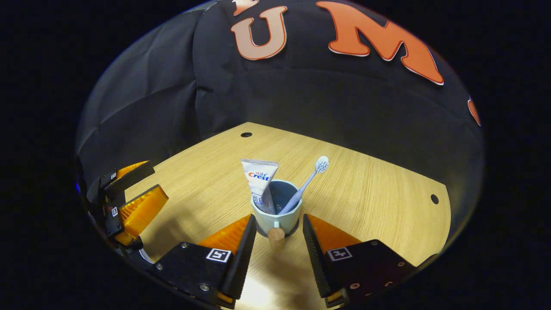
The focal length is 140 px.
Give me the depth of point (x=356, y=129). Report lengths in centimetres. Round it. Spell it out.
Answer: thirty-seven centimetres
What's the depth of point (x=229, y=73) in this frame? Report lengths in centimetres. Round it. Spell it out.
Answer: forty-two centimetres
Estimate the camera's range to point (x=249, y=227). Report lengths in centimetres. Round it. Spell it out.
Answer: eleven centimetres
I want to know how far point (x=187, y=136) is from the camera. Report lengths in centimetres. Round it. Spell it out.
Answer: sixty-four centimetres
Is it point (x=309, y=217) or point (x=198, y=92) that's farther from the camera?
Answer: point (x=198, y=92)
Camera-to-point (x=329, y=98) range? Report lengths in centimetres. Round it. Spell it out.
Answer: thirty-five centimetres
